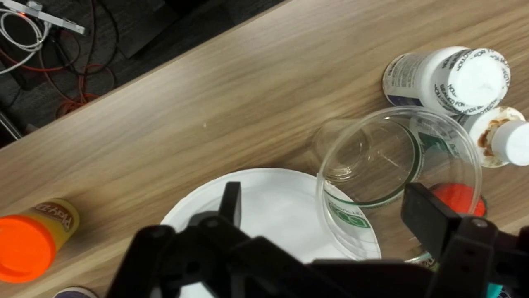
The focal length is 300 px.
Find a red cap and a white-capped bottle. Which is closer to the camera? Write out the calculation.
Red cap: at (26, 239), depth ≈ 22.0 cm
White-capped bottle: at (452, 80), depth ≈ 18.2 cm
Depths: 18.2 < 22.0
Closer: white-capped bottle
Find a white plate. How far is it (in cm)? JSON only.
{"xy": [279, 217], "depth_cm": 28.5}
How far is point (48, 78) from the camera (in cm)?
125.3
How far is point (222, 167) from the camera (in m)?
0.272
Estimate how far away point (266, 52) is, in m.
0.251
